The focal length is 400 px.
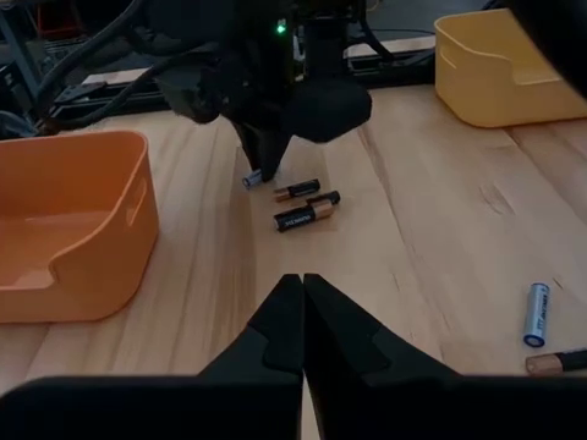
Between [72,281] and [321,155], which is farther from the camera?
[321,155]

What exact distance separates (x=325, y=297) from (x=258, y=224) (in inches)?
9.67

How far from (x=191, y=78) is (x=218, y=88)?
19mm

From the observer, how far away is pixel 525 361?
22.5 centimetres

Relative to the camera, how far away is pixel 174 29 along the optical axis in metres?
0.236

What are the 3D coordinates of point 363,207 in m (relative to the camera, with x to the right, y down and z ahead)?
(0.058, -0.011, 0.341)

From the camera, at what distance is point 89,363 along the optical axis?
0.239 m

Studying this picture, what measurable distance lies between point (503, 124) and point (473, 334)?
0.260 metres

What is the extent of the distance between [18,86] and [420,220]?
239.2 cm

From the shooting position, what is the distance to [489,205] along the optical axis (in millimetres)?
331

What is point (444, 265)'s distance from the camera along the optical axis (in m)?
0.286

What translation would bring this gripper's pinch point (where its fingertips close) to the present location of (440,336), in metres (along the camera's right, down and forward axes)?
(0.086, 0.050, 0.133)

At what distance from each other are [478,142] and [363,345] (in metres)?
0.390

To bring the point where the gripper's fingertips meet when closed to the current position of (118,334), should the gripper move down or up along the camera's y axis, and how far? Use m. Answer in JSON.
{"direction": "down", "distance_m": 0.056}

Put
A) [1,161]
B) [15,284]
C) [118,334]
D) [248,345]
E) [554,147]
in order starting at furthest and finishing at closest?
[554,147] → [1,161] → [15,284] → [118,334] → [248,345]

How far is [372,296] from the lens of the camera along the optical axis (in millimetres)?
268

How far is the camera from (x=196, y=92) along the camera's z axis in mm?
254

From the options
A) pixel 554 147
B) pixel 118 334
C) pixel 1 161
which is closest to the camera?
pixel 118 334

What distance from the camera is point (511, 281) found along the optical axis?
0.271 metres

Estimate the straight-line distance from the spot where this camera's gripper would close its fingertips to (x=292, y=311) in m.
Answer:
0.029

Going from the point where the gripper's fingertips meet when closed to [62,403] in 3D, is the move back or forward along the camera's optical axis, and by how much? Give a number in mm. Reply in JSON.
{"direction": "back", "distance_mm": 76}

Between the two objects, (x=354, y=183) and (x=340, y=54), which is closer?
(x=354, y=183)

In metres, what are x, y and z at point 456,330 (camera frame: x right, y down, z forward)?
(0.098, 0.067, 0.246)

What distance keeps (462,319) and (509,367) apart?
0.117ft

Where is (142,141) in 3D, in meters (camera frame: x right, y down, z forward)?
(-0.119, -0.062, 0.304)

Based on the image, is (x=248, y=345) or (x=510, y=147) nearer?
(x=248, y=345)

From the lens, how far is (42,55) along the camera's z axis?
3.061 meters
